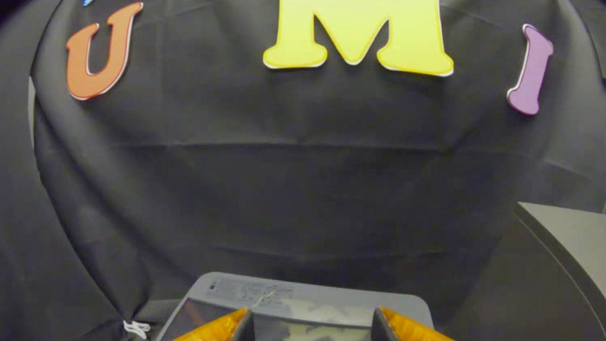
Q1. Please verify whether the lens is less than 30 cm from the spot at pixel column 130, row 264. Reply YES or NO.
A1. NO

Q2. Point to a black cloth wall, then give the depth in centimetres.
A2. column 245, row 183, 43.4 cm

